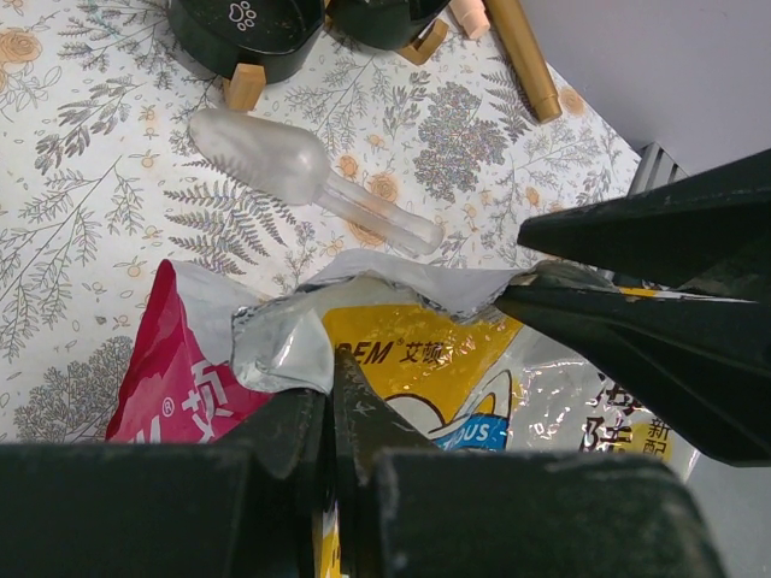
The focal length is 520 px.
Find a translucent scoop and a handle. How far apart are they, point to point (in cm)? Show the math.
Translucent scoop: at (272, 155), depth ≈ 41.4 cm
Handle: at (365, 210), depth ≈ 44.0 cm
Gap across the image ≈ 8.5 cm
Depth gap = 44.0 − 41.4 = 2.6 cm
Total distance = √(gap across the image² + depth gap²) = √(8.5² + 2.6²) = 8.9 cm
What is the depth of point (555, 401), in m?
0.218
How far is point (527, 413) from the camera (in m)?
0.215
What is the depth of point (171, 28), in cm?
43.4
